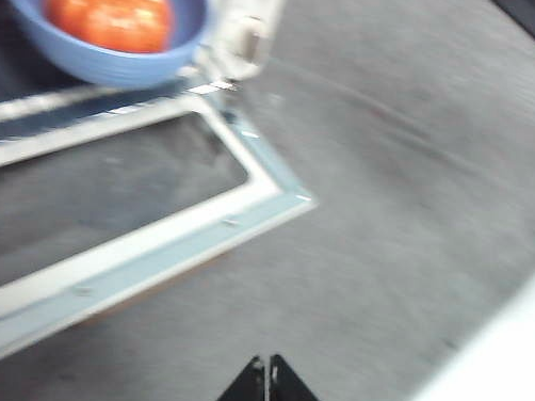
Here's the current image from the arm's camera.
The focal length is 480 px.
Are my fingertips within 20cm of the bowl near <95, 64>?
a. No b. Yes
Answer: a
